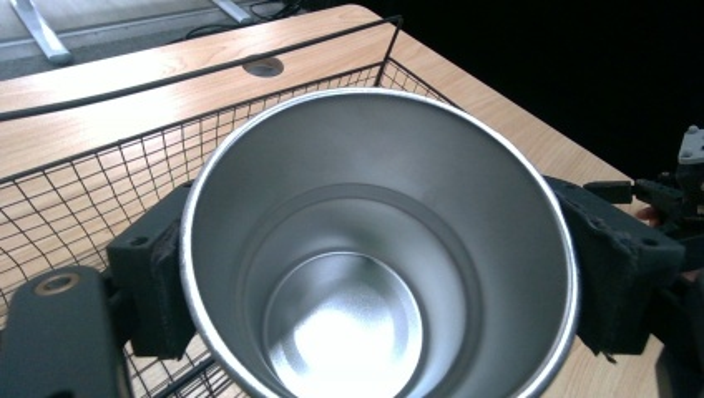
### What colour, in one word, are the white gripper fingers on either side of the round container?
Black

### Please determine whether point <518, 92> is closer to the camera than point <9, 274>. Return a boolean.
false

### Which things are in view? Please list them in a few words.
Metal cup, gripper fingers, wire basket, wooden table

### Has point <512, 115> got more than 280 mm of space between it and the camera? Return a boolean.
true

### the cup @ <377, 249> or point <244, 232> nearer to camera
point <244, 232>

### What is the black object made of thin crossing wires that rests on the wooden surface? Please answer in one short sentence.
It is a wire mesh basket.

